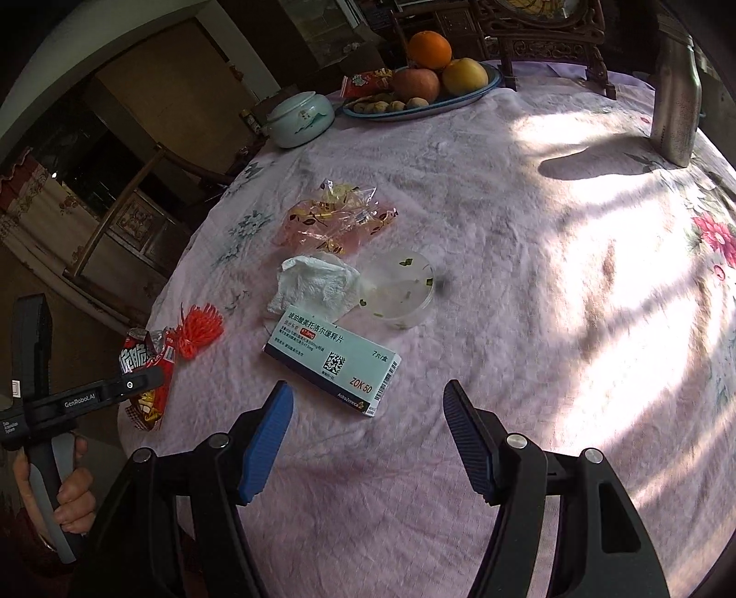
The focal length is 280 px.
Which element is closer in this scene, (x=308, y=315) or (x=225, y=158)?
(x=308, y=315)

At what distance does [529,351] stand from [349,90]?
55.6cm

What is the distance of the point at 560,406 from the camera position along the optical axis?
0.443 feet

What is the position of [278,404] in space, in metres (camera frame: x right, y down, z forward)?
(-0.035, 0.034, 0.100)

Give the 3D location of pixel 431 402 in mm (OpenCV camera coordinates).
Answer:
(39, 57, 172)

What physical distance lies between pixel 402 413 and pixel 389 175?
0.850 feet

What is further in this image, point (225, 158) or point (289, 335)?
point (225, 158)

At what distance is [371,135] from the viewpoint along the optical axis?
1.241ft

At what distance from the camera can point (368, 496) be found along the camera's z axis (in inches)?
6.14

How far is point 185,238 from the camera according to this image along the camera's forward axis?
79.9 cm

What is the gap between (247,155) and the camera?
5.700 feet

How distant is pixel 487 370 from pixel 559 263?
3.96 inches

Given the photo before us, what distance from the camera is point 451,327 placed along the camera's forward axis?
19.2 centimetres

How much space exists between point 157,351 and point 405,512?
0.234 meters

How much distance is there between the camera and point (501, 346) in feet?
0.559

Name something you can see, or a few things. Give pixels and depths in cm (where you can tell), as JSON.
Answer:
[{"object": "red mesh net", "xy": [200, 329]}, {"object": "clear pink wrapper", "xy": [340, 221]}, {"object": "crumpled white tissue", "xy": [315, 287], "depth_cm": 22.3}, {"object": "pale lidded jar", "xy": [301, 117], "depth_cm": 41.7}, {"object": "blue fruit plate", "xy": [460, 101], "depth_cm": 32.3}, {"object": "metal bottle", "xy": [676, 96]}]

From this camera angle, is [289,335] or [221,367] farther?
[221,367]

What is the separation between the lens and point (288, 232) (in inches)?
8.52
